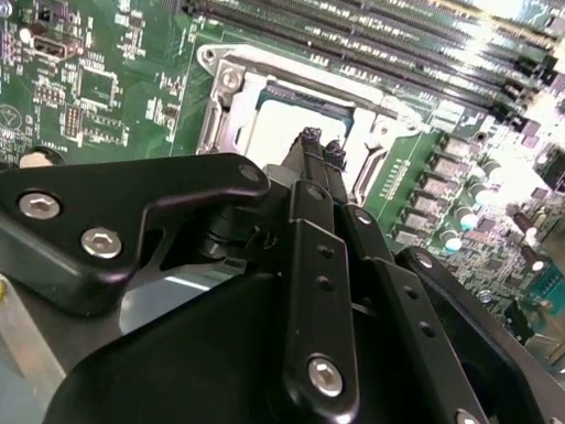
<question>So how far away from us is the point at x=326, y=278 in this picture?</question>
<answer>8.4 centimeters</answer>
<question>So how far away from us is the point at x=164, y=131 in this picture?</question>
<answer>20.2 centimeters</answer>
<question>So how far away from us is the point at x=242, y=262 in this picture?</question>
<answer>11.2 centimeters</answer>
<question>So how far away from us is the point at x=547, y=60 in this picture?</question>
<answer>16.7 centimeters</answer>
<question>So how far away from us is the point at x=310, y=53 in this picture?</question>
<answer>17.8 centimeters</answer>
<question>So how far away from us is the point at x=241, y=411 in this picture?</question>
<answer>6.1 centimeters</answer>
